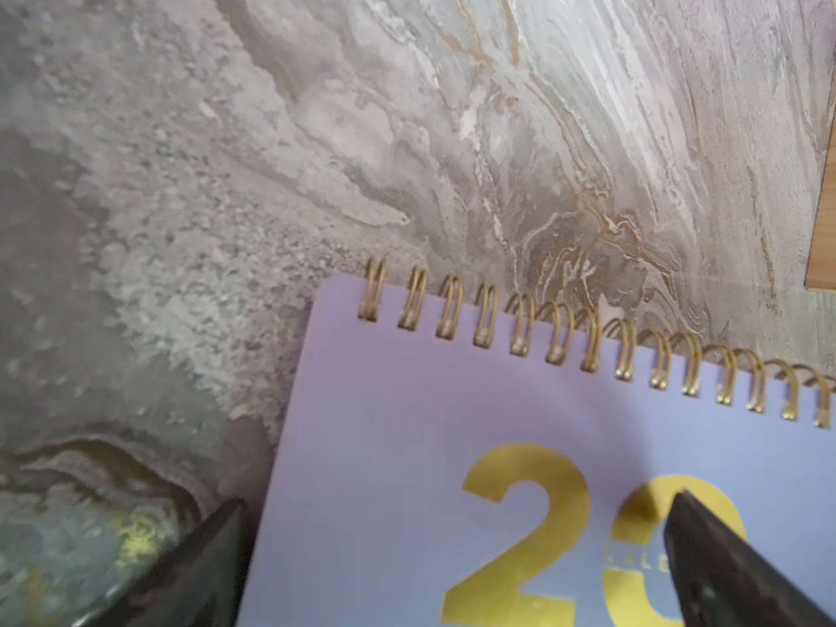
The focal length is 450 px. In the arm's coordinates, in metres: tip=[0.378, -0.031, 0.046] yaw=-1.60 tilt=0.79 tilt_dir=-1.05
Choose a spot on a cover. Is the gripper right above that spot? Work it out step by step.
Cover: at (519, 426)
Where the gripper would land: (462, 516)
Error right in the image ≈ 0.013 m
Error up in the image ≈ 0.016 m
Image right, in the arm's axes = (cos(yaw), sin(yaw)) = (cos(-1.60), sin(-1.60)) = (-0.029, -1.000)
Image up, in the arm's axes = (-sin(yaw), cos(yaw)) = (1.000, -0.029)
Move = error right × image right + error up × image up = 0.013 × (-0.029, -1.000) + 0.016 × (1.000, -0.029) = (0.016, -0.013) m
New position = tip + move = (0.378, -0.031) + (0.016, -0.013) = (0.394, -0.044) m
Length of the move = √(0.016² + (-0.013)²) = 0.021 m
Lined up (within 0.02 m)? 0.021 ≥ 0.02, so no
